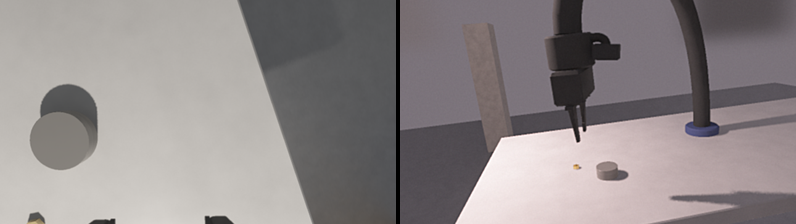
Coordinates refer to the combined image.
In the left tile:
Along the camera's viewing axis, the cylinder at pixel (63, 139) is twenty-two centimetres out.
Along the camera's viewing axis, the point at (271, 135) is twenty-five centimetres out.
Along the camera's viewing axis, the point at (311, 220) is twenty-five centimetres out.
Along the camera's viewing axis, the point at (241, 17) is twenty-four centimetres out.
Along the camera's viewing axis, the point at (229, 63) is twenty-four centimetres out.
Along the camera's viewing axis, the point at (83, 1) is twenty-four centimetres out.
